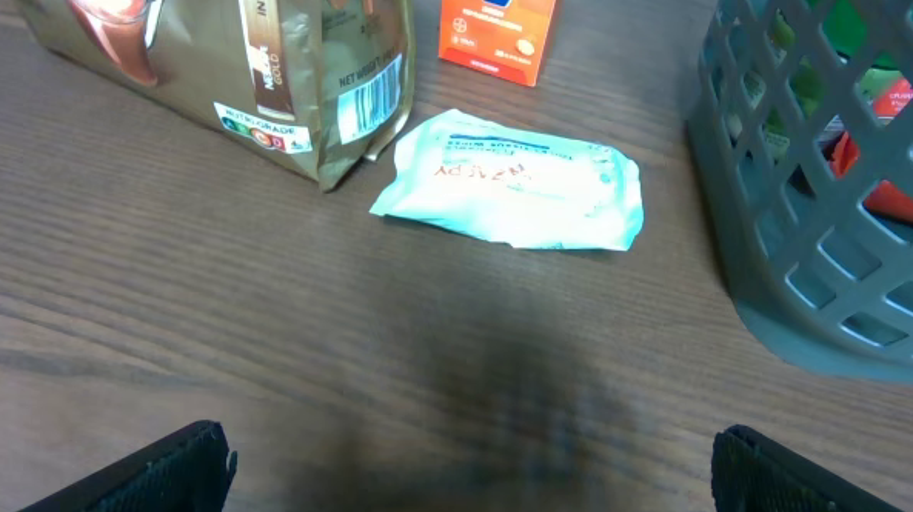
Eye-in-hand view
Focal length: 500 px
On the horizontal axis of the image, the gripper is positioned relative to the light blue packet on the left.
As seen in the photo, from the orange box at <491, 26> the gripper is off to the left.
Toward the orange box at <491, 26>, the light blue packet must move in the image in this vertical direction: up.
